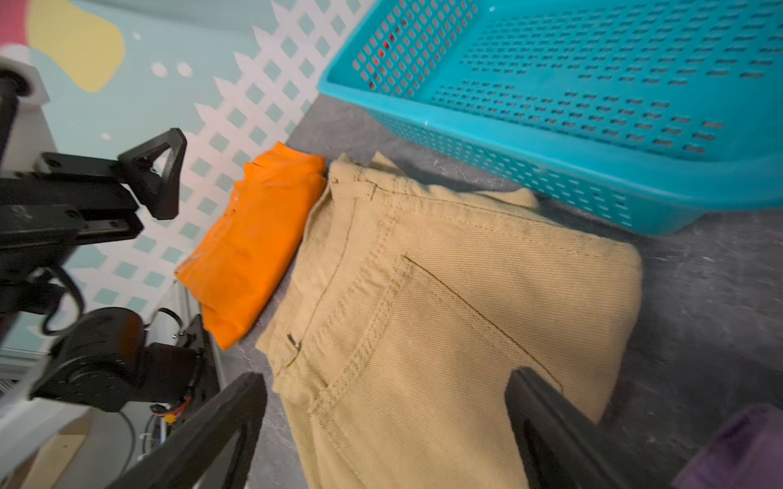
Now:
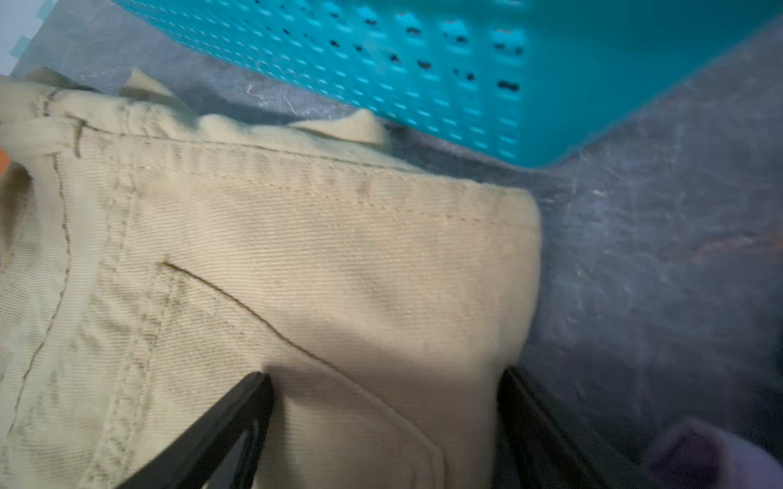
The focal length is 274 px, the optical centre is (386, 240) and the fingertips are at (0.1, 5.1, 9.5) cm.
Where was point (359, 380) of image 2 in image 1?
[510, 335]
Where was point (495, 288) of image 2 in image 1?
[604, 296]
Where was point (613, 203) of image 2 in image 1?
[720, 267]
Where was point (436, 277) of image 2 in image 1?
[566, 284]
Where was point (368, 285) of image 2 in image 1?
[524, 282]
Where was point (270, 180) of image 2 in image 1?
[471, 221]
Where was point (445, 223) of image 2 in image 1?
[575, 255]
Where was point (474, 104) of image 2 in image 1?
[599, 196]
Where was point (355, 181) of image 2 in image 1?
[521, 227]
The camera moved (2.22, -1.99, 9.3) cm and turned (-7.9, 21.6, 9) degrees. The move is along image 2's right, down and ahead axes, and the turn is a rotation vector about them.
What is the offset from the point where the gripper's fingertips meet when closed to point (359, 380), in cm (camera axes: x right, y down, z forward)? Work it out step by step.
Same point in image 1: (510, 335)
Lens distortion: small
Corrected for the turn = (510, 335) rotated by (7.9, -21.6, -9) degrees = (406, 277)
Disparity in y = 277 − 380 = -103 px
Pixels from centre = 277 − 240 = 37 px
Depth = (focal length × move down − pixels from centre × move ahead) ÷ disparity = (274 × (-1.99) − 37 × 9.3) ÷ (-103) = (-545.26 − 344.1) ÷ (-103) = -889.36 ÷ (-103) = 8.6 cm
Right of the camera ≈ -0.8 cm
Down from the camera ≈ 4.1 cm
From the fingertips = (right, down, depth) − fingertips = (-0.8, 4.1, 8.6) − (0.1, 5.1, 9.5) = (-0.9, -1.0, -0.9) cm
Between the fingers? maybe
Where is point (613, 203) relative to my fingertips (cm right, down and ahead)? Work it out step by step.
Same point in image 1: (720, 267)
Lens distortion: small
Corrected for the turn = (720, 267) rotated by (7.9, -21.6, -9) degrees = (537, 195)
Disparity in x = 537 − 613 = -76 px
Pixels from centre = 537 − 386 = 151 px
Depth = (focal length × move right − pixels from centre × move ahead) ÷ disparity = (274 × 2.22 − 151 × 9.3) ÷ (-76) = (608.28 − 1404.3) ÷ (-76) = -796.02 ÷ (-76) = 10.5 cm
Right of the camera = (x − centre x) × depth ÷ focal length = (613 − 386) × 10.5 ÷ 274 = 8.7 cm
Down from the camera = (y − centre y) × depth ÷ focal length = (203 − 240) × 10.5 ÷ 274 = -1.4 cm
From the fingertips = (right, down, depth) − fingertips = (8.7, -1.4, 10.5) − (0.1, 5.1, 9.5) = (8.6, -6.5, 1.0) cm
Between the fingers? no
